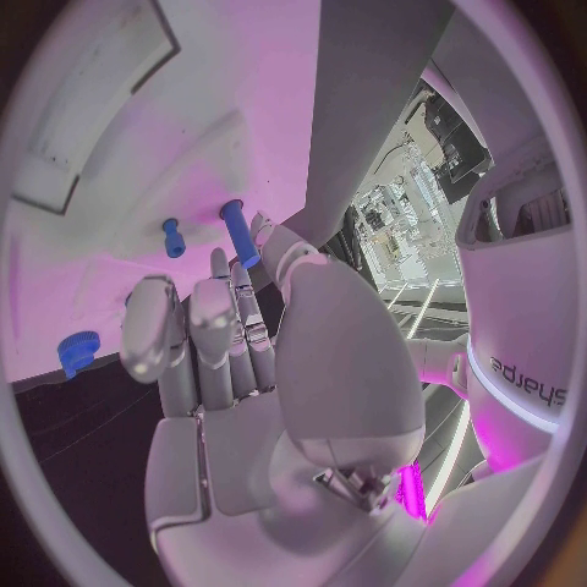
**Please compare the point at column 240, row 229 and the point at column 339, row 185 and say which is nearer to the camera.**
the point at column 240, row 229

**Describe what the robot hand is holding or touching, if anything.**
The hand's thumb tip is next to a long blue peg, but it does not clearly grip anything.

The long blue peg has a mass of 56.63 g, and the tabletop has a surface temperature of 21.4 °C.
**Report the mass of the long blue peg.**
The long blue peg has a mass of 56.63 g.

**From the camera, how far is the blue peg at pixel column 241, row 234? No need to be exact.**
approx. 0.12 m

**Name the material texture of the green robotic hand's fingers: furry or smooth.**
Smooth, but the hand is grey-white, not green.

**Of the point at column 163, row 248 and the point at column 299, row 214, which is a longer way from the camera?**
the point at column 299, row 214

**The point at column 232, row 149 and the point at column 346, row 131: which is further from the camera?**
the point at column 346, row 131

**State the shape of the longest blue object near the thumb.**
A cylinder.

